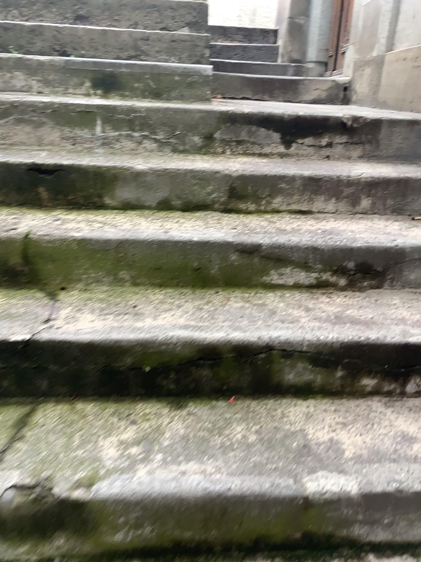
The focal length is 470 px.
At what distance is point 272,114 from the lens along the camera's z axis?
1.84 metres

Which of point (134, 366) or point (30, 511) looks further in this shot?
point (134, 366)

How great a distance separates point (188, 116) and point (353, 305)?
96 cm

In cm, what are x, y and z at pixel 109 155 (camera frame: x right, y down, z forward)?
(-36, -43, 169)

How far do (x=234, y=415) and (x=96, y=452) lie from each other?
0.33 metres

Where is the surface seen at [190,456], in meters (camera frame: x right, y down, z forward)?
(-0.04, 0.38, 0.98)

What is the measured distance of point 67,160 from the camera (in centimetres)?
159

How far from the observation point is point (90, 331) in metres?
1.12

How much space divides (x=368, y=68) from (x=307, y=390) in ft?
7.60

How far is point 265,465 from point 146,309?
0.49m

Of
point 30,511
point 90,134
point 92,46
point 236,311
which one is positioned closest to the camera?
point 30,511

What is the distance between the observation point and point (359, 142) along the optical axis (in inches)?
73.7

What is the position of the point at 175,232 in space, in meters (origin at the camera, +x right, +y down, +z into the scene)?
(-0.10, -0.12, 1.38)

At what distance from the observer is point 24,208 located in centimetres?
151

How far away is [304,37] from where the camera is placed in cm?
425

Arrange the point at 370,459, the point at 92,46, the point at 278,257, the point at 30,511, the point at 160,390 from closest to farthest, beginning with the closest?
1. the point at 30,511
2. the point at 370,459
3. the point at 160,390
4. the point at 278,257
5. the point at 92,46

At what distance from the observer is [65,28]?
7.46 ft

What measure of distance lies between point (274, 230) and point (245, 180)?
240 millimetres

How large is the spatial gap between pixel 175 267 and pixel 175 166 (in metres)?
0.39

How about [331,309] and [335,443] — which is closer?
[335,443]

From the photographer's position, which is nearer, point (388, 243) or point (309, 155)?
point (388, 243)

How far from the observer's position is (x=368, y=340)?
116 cm

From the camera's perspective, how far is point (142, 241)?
135 cm
